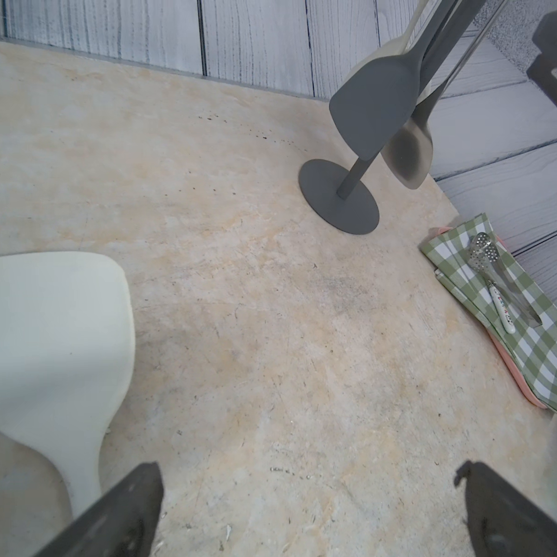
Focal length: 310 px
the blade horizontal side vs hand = right
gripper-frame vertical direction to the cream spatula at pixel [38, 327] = down
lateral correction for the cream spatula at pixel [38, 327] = 0.176 meters to the left
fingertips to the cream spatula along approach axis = 0.113 meters
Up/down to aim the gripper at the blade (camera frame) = up
